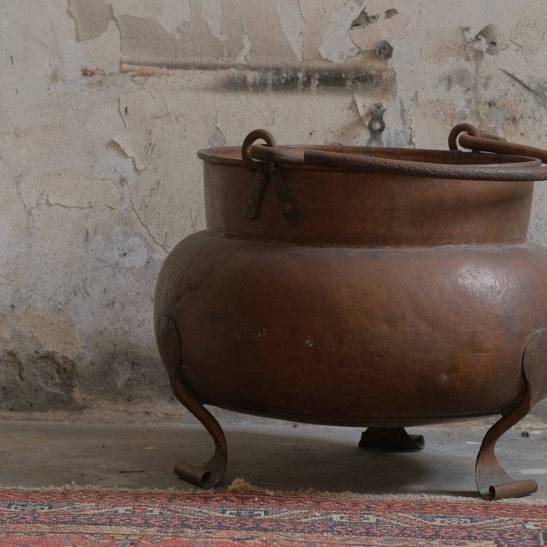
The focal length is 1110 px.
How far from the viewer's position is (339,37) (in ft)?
11.1

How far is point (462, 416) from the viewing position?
2661mm

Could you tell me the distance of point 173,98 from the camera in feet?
11.2

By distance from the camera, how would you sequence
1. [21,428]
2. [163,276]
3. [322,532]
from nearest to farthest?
[322,532]
[163,276]
[21,428]

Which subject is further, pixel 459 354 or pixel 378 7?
pixel 378 7

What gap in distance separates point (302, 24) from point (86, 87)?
0.70 m

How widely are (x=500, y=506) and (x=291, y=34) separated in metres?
1.56

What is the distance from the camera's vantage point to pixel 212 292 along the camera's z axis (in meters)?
2.69

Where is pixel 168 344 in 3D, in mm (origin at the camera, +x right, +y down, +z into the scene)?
(-266, 180, 2818)

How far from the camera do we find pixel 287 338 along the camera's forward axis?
257 centimetres

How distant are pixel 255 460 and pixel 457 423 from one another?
76 cm

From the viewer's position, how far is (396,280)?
255 centimetres

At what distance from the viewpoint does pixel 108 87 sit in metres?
3.43

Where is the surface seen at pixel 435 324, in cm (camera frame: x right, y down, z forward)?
(37, 12, 254)

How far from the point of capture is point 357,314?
2536 millimetres

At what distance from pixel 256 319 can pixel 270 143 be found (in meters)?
0.44

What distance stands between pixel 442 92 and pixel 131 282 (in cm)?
114

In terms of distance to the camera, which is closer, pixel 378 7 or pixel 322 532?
pixel 322 532

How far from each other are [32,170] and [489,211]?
1513mm

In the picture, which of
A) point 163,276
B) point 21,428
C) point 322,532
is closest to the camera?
point 322,532

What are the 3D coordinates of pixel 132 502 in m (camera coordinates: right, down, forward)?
(-0.34, 0.55, 2.68)

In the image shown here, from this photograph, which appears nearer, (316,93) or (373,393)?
(373,393)

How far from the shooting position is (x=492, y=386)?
8.62ft
